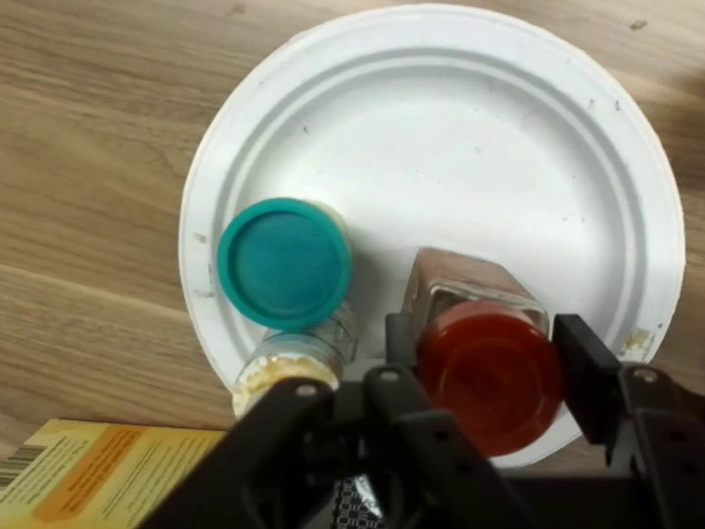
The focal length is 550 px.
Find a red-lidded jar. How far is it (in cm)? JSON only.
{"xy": [490, 372], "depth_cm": 15.3}
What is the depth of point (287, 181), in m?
0.25
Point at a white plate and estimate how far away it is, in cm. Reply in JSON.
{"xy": [428, 117], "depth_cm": 23.9}
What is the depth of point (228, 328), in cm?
25.3
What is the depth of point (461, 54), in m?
0.21
